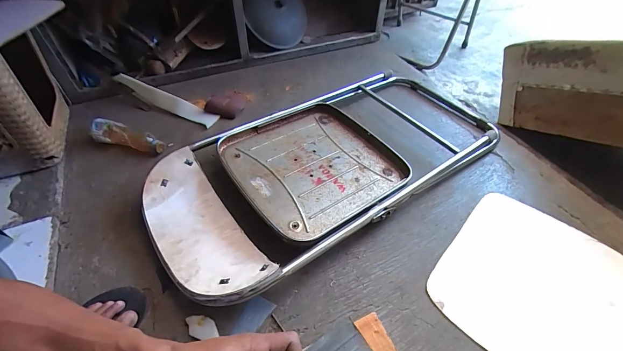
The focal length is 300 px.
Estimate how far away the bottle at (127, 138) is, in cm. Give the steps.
Endpoints: (90, 128), (165, 144)
Actual size ≈ 21.2 cm
Size in pixels = √((165 - 90)² + (144 - 128)²) = 77 px
Distance from the camera = focal length · actual size / size in pixels = 300 · 21.2 / 77 = 82.6 cm
